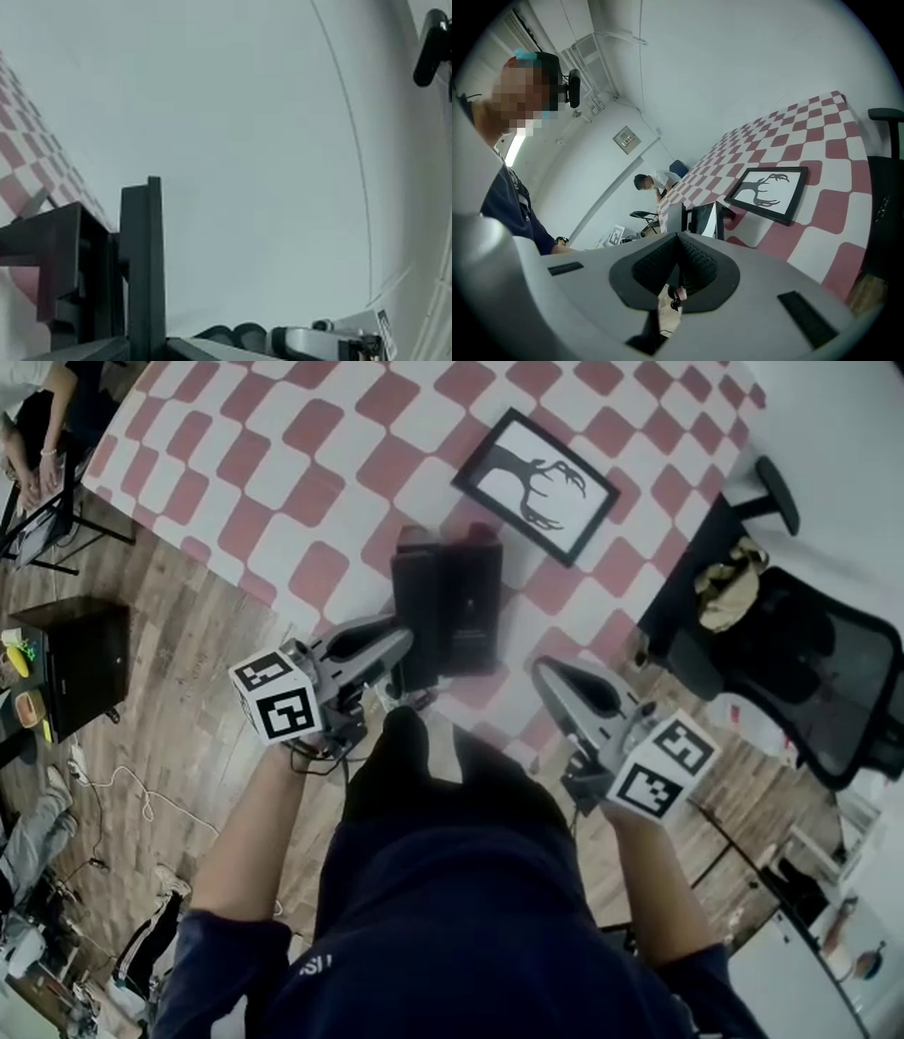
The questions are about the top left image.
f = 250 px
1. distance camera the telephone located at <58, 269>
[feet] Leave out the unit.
0.3
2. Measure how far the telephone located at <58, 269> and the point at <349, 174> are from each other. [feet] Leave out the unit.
5.2
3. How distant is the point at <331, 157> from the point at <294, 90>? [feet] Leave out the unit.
1.4
